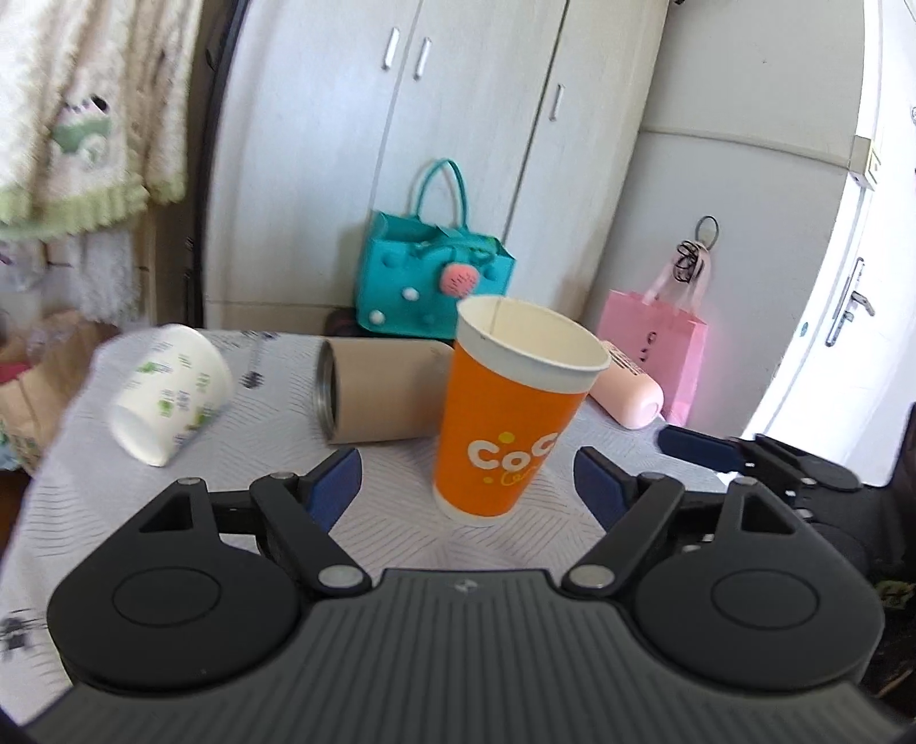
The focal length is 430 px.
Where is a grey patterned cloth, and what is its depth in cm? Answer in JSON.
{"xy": [379, 541], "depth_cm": 23.2}
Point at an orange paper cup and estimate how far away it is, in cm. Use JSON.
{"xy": [526, 365], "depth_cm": 20.1}
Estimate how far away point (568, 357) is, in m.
0.249
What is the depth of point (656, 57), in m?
0.923
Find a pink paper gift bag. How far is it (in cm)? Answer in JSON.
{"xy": [663, 337], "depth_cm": 89.9}
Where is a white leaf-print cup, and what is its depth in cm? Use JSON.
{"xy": [182, 380], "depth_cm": 22.8}
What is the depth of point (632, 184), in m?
1.101
